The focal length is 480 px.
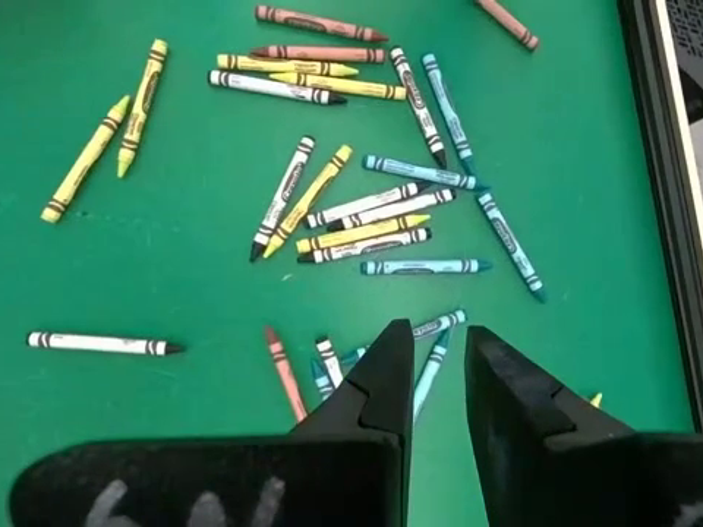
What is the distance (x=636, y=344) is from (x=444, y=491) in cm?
17.2

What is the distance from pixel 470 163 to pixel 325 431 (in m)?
0.30

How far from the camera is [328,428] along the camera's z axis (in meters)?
0.06

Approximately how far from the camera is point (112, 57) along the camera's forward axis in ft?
1.05

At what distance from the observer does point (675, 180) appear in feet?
1.06

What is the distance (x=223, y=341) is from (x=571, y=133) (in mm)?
287

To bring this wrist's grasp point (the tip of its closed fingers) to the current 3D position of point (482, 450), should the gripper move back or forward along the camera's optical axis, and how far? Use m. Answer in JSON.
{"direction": "back", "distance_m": 0.024}

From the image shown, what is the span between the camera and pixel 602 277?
32.8 cm

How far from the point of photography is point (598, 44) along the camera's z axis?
1.131 ft

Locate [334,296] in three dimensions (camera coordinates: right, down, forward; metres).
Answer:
(-0.010, 0.022, 0.319)

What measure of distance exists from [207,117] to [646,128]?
0.32 m

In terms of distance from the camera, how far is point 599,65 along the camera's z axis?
343mm

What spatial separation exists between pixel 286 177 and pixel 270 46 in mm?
93

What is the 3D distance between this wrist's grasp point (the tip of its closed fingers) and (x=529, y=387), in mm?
37

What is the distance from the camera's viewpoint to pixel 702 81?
0.61 m

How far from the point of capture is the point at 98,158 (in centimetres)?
31.6

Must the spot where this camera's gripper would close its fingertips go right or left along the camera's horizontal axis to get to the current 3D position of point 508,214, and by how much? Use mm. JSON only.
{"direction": "right", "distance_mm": 91}

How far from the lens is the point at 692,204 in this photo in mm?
321

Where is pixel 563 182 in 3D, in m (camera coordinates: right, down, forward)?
(0.155, -0.060, 0.334)

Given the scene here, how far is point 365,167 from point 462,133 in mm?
73

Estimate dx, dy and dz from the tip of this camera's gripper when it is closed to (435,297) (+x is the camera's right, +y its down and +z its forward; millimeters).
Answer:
(37, 5, 215)

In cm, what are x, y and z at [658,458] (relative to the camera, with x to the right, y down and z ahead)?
(2.4, 1.5, 3.5)
